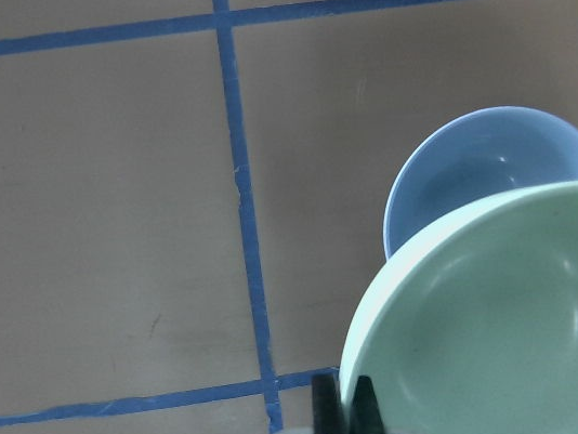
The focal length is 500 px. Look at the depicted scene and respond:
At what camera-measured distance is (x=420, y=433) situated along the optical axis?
170 millimetres

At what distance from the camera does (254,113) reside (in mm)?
325

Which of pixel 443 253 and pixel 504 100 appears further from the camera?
pixel 504 100

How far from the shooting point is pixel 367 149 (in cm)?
32.7

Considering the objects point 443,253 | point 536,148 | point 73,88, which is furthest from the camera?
point 73,88

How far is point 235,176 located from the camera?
32.8cm

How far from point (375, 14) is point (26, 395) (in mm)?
339

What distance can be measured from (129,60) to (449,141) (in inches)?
8.01

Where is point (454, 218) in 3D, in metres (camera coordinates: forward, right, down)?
(0.162, 0.054, 0.000)

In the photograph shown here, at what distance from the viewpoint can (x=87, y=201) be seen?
32.8 cm

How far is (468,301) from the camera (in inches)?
7.37

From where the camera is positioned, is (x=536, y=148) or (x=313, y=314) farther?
(x=313, y=314)

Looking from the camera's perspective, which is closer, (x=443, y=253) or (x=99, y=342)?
(x=443, y=253)

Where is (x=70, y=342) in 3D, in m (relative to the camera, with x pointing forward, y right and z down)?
(0.335, -0.145, 0.083)

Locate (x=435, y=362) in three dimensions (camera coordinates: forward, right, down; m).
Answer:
(0.190, 0.056, 0.055)

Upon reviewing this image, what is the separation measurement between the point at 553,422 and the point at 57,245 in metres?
0.295

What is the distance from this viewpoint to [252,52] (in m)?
0.322

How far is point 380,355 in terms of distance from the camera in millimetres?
183

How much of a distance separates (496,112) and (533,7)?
0.337 feet

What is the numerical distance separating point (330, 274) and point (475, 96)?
0.492 feet

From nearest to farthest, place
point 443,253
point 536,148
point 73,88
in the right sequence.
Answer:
1. point 443,253
2. point 536,148
3. point 73,88

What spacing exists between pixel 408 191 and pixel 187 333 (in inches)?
6.76

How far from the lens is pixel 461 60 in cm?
32.4
